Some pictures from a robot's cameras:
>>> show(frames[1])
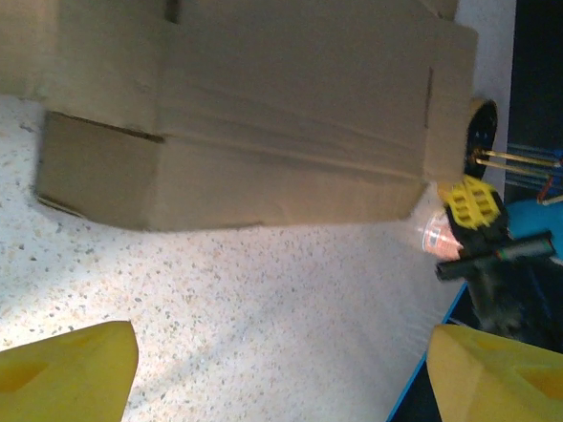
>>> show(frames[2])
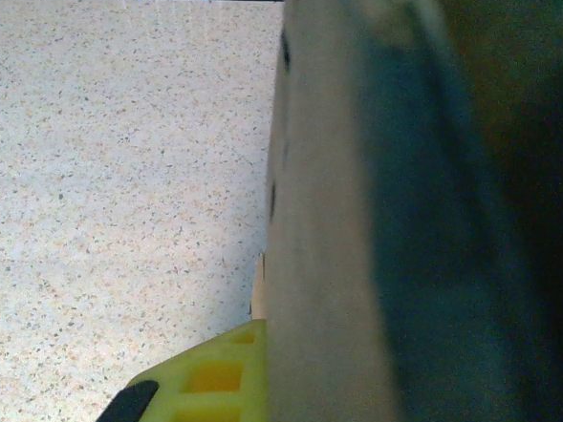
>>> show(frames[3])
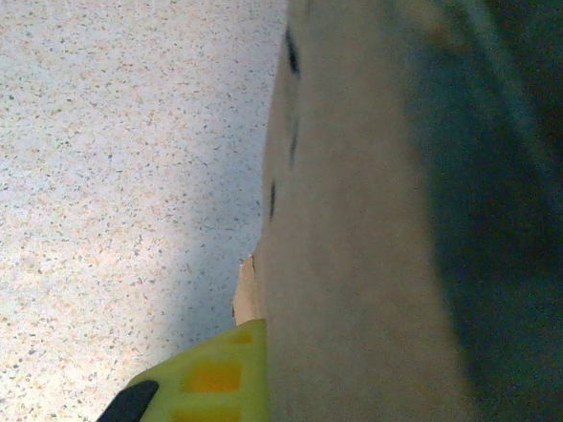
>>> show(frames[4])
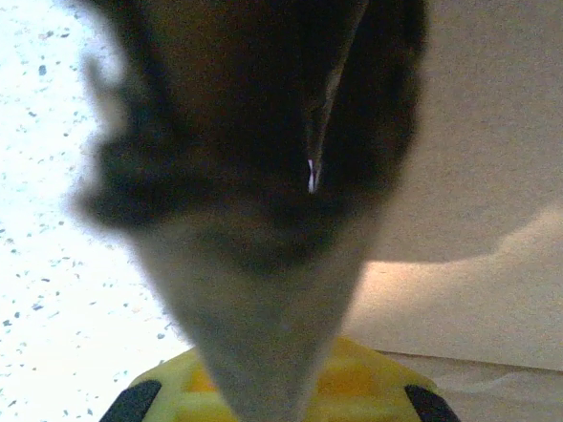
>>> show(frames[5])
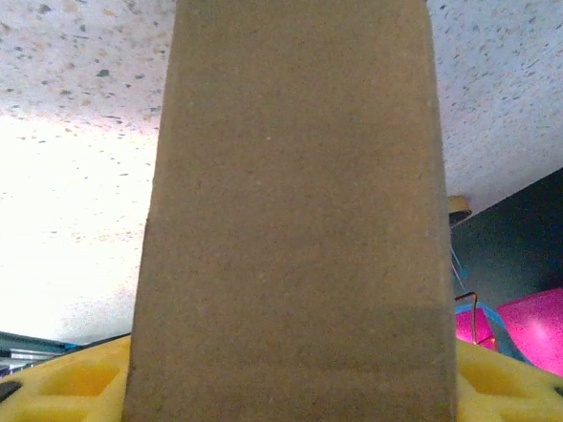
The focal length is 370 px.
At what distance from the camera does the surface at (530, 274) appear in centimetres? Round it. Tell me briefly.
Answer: It's about 57 cm away.
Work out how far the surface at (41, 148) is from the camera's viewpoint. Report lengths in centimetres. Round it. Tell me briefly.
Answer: Depth: 15 cm.
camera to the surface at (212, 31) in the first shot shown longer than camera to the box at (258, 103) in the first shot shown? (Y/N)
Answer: N.
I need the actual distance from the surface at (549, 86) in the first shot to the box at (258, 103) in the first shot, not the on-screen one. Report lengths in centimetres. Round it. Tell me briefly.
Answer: Approximately 58 cm.
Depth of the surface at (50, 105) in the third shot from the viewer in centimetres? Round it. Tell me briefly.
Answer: Roughly 32 cm from the viewpoint.
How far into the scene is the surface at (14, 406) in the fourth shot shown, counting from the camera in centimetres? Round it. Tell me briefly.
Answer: 15 cm, roughly.
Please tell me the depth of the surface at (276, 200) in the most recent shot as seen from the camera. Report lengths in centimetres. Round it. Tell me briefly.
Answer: About 7 cm.
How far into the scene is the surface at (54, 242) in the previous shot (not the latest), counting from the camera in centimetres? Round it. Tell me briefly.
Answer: About 16 cm.
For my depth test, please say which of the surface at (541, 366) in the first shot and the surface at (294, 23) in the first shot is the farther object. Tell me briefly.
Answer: It's the surface at (294, 23) in the first shot.
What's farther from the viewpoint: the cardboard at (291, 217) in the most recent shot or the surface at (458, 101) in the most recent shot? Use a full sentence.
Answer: The surface at (458, 101) in the most recent shot is the farther one.
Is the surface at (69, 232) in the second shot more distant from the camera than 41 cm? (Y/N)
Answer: N.
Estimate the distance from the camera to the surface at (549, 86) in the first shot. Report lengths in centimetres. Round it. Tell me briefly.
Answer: Approximately 58 cm.
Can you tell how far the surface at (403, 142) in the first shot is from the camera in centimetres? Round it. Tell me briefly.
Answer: I'd estimate 33 cm.
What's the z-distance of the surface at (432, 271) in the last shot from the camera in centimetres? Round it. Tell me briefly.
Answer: 6 cm.
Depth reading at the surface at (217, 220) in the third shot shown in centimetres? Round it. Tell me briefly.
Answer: Roughly 34 cm.
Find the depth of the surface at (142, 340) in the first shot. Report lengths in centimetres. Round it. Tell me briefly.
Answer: 24 cm.
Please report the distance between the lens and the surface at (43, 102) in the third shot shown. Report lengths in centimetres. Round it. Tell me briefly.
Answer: Close to 32 cm.
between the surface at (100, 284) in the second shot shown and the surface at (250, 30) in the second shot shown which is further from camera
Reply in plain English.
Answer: Looks like the surface at (250, 30) in the second shot shown.
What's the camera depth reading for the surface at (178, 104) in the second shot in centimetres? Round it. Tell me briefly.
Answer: Maybe 37 cm.
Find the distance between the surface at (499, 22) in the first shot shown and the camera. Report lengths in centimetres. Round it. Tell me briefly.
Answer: Approximately 49 cm.
